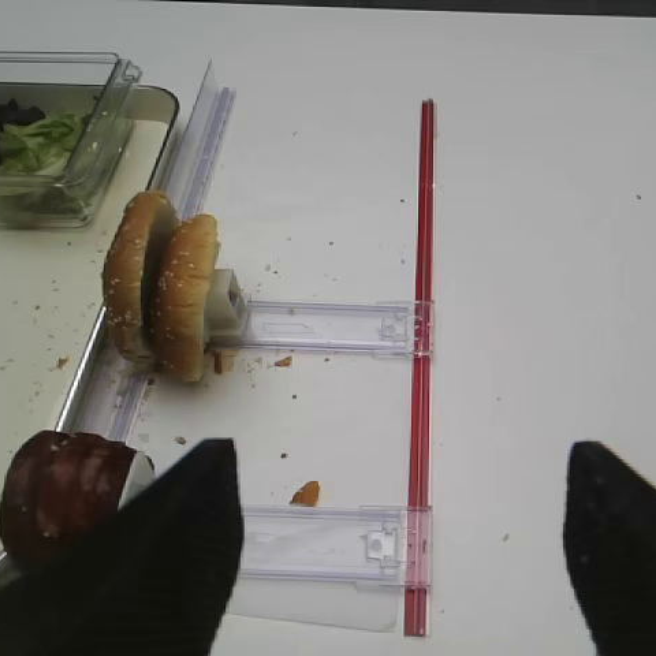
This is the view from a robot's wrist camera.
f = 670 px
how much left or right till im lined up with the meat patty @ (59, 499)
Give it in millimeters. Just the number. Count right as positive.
-143

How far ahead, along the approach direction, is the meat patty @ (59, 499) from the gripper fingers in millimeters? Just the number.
133

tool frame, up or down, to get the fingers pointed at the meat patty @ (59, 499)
down

